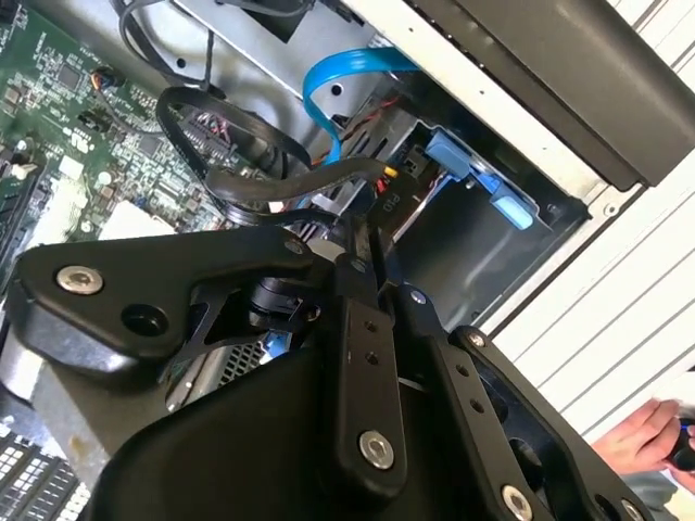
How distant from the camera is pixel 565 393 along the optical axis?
14.86 inches

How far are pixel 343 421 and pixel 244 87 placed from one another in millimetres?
262

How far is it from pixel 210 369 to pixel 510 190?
18.8 cm

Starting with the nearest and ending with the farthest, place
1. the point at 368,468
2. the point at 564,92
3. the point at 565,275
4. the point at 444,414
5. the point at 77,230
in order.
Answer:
the point at 368,468
the point at 444,414
the point at 564,92
the point at 77,230
the point at 565,275

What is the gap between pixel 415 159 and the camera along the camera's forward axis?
0.511 ft

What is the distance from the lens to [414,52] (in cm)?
12.7

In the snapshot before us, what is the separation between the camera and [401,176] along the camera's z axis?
6.18 inches

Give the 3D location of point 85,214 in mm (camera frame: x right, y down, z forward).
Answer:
(-186, -31, 304)

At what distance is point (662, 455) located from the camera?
0.50 m

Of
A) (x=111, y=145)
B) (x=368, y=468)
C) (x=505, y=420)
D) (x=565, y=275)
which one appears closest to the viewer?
(x=368, y=468)

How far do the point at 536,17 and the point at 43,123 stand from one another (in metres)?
0.30

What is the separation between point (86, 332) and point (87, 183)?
10.94 inches

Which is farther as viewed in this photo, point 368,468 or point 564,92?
point 564,92

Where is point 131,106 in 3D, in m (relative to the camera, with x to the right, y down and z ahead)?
(-0.139, -0.099, 0.277)

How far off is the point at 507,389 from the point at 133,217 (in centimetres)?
27.9

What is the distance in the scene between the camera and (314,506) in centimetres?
6.2

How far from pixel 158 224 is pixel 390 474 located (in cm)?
28.4

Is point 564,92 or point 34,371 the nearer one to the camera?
point 34,371

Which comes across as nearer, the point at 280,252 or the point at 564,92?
the point at 280,252

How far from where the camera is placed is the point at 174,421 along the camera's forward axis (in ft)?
0.21

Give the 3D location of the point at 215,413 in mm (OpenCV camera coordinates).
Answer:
(-21, 25, 68)

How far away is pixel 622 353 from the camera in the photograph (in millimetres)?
360

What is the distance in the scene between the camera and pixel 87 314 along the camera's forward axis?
66 millimetres
